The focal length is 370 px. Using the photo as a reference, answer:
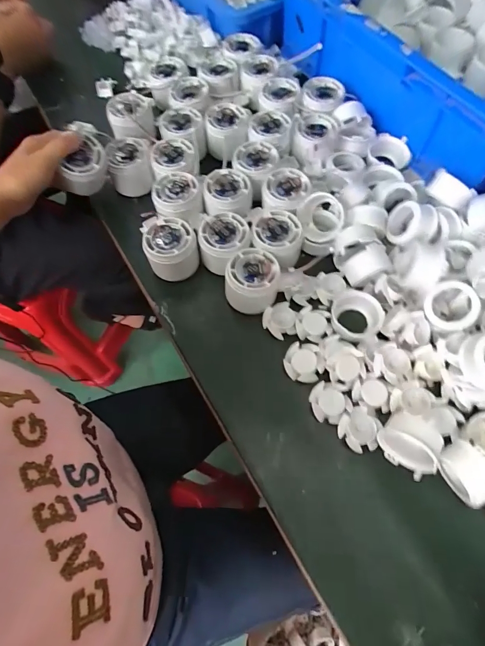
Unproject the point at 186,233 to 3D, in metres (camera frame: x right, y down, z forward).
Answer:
(-0.062, -0.100, 0.419)

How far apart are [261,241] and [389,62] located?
0.872 ft

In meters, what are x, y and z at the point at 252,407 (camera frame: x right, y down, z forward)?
(0.012, 0.097, 0.429)

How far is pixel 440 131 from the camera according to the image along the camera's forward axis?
17.84 inches

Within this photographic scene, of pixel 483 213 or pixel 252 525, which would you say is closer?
pixel 483 213

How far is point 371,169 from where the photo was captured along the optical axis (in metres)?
0.485

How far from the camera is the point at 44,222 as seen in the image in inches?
25.59

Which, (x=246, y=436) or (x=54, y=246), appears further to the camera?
(x=54, y=246)

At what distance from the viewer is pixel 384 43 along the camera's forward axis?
42.8 centimetres

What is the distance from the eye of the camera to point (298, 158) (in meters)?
0.490

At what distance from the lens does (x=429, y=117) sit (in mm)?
447

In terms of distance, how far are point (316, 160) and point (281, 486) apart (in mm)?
410

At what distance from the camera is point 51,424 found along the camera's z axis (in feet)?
0.870

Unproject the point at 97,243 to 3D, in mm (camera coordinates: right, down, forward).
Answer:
(-253, -140, 653)

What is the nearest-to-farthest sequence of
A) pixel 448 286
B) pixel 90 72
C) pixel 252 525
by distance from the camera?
1. pixel 448 286
2. pixel 252 525
3. pixel 90 72

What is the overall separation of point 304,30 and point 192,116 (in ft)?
0.835

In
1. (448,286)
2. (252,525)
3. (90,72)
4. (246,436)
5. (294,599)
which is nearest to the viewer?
(448,286)

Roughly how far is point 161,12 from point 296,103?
0.337 meters

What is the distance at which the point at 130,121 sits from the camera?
19.32 inches

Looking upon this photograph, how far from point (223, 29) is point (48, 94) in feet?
0.963

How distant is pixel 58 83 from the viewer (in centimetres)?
59.7

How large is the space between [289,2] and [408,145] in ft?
0.896

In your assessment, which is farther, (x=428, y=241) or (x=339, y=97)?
(x=339, y=97)
